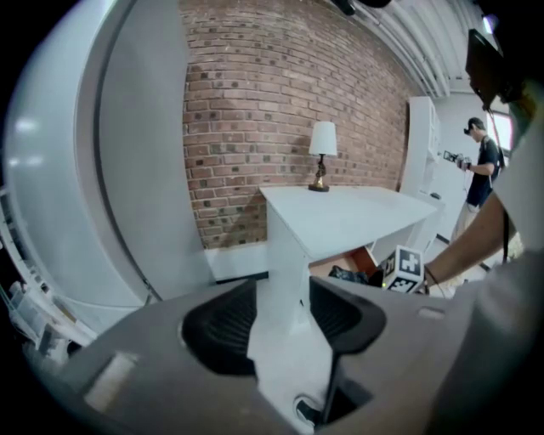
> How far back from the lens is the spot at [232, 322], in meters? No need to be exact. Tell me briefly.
The distance between the lens and the spot at [232, 322] is 0.07 m.
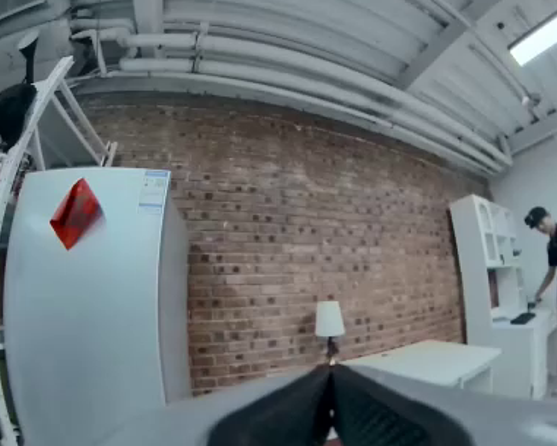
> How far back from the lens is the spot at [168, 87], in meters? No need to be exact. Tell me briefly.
The distance between the lens and the spot at [168, 87] is 1.44 m.
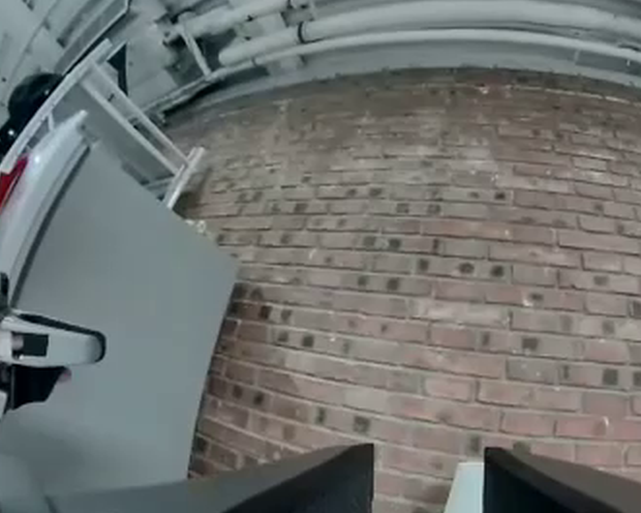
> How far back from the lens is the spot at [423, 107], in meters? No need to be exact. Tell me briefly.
The distance between the lens and the spot at [423, 107] is 1.01 m.
